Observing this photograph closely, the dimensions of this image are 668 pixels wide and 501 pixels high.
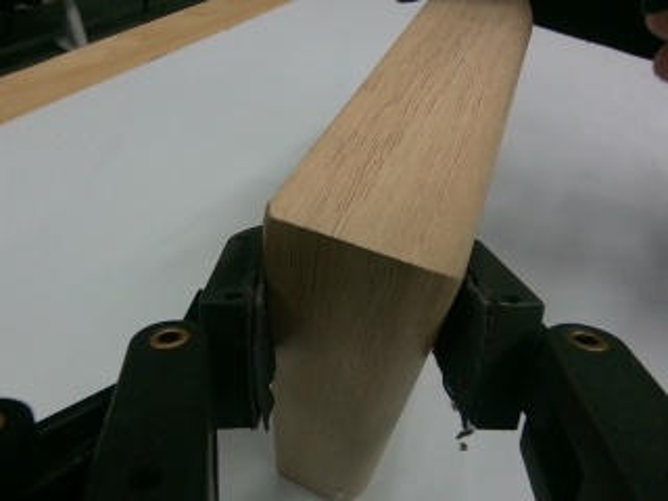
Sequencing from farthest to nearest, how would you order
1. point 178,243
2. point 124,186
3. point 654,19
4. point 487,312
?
1. point 124,186
2. point 178,243
3. point 654,19
4. point 487,312

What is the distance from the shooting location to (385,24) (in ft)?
1.378

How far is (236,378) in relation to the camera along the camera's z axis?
7.3 centimetres

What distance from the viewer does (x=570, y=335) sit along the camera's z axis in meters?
0.069

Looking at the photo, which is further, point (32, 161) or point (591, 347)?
point (32, 161)

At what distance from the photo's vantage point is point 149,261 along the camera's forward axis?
0.681 feet

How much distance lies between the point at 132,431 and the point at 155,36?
438 millimetres

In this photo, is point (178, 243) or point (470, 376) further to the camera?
point (178, 243)

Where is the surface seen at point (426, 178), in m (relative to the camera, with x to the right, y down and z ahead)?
(0.016, -0.013, 0.081)

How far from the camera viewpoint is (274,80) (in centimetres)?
33.1

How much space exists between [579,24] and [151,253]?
21.3 cm

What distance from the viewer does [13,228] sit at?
0.697 ft

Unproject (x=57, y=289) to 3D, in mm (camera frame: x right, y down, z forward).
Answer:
(-122, 17, 192)

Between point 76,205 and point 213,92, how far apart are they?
0.131m

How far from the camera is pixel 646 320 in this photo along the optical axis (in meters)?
0.213

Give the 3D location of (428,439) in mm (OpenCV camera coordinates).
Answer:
(34, 69, 166)

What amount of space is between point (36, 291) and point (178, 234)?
66 millimetres

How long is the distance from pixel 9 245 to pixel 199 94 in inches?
6.29

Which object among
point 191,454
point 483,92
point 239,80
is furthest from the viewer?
point 239,80

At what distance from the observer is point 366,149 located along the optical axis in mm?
85

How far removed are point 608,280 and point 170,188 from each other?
229 mm

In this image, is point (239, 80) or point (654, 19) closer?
point (654, 19)

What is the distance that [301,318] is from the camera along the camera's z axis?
0.263 ft
